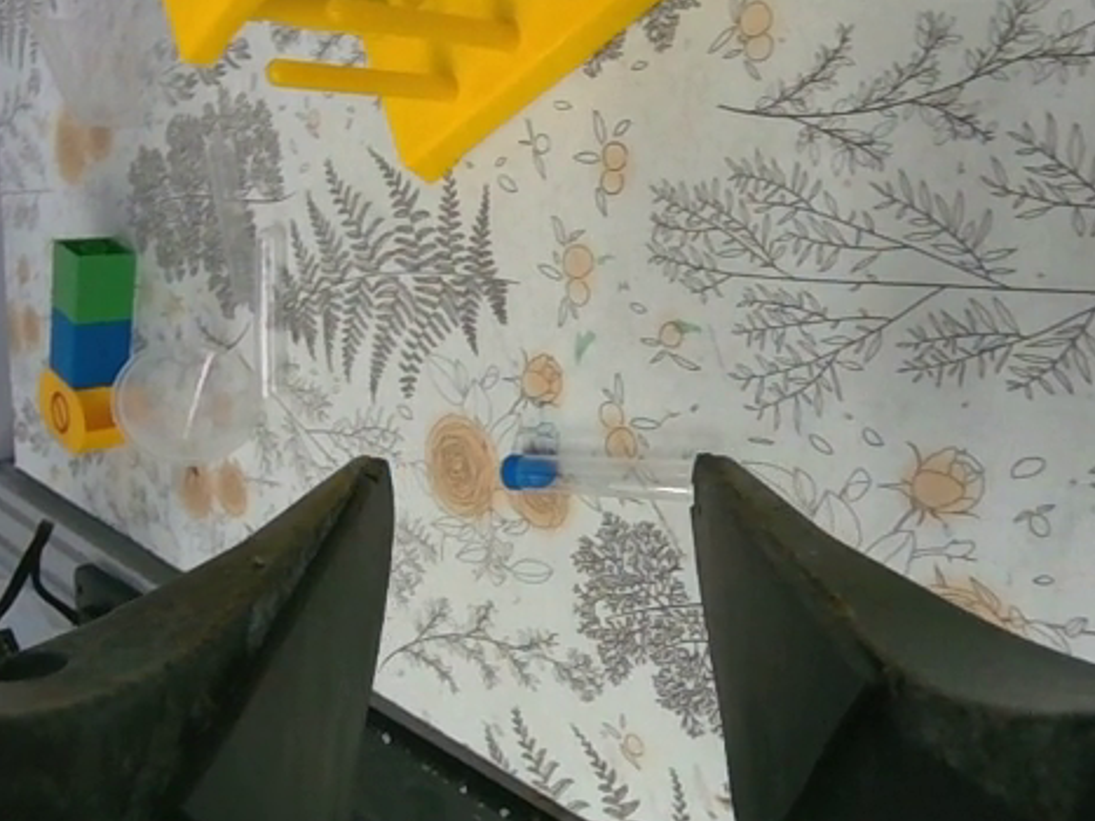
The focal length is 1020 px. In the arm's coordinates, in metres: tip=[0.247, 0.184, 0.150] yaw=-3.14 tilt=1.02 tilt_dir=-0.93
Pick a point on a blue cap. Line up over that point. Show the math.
Blue cap: pixel (526, 470)
Spot straight below the gripper: (947, 367)
Offset right in the image ~ -0.138 m
Offset up in the image ~ -0.048 m
Image right, in the arm's axes = (cos(yaw), sin(yaw)) = (cos(-3.14), sin(-3.14)) = (-1.000, -0.002)
Image up, in the arm's axes = (-sin(yaw), cos(yaw)) = (0.002, -1.000)
Move = offset right * image right + offset up * image up = -0.138 * (-1.000, -0.002) + (-0.048) * (0.002, -1.000) = (0.138, 0.048) m
New position = tip + move = (0.247, 0.184) + (0.138, 0.048) = (0.385, 0.232) m
Distance to move = sqrt(0.138**2 + 0.048**2) = 0.146 m
Lined up to begin with (within 0.02 m)? 0.146 >= 0.02, so no
